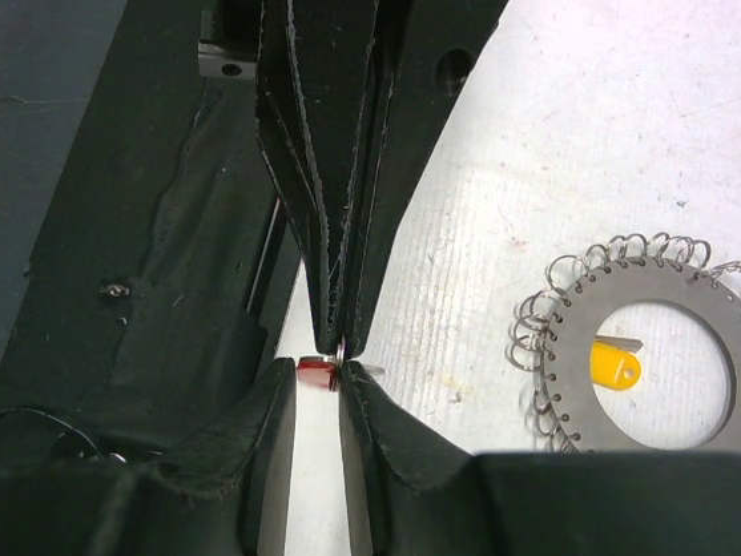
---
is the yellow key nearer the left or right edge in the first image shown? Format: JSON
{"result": "right"}
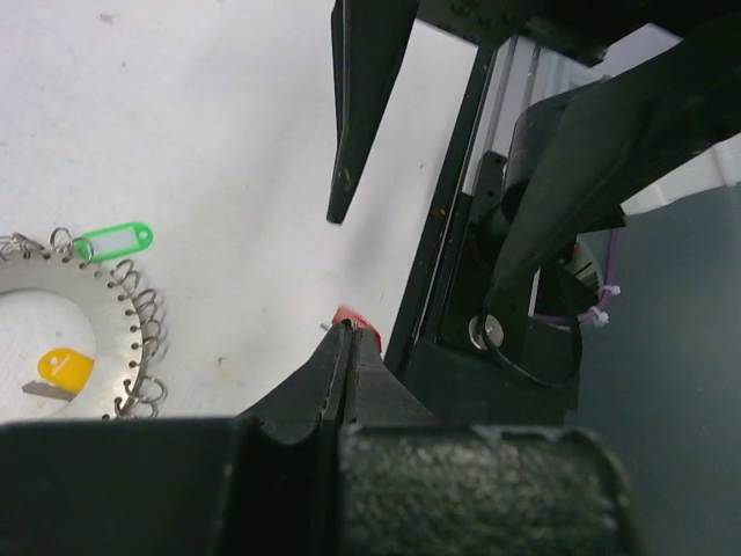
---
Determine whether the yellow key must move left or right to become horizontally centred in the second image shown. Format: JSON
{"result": "right"}
